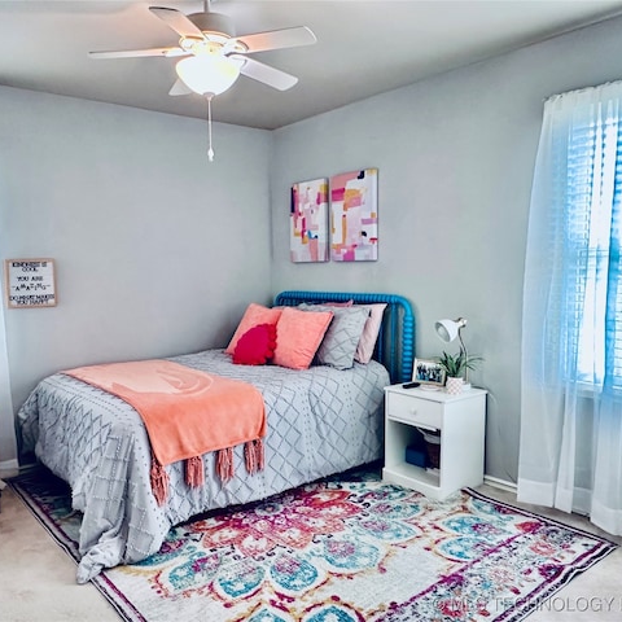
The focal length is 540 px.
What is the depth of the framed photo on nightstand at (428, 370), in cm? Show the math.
Edges: (412, 372), (446, 372)
Physical size ≈ 21.8 cm
Size in the image = 446 - 412 = 34 px
Depth = focal length * physical size / size in the image = 540 * 21.8 / 34 = 346.2 cm
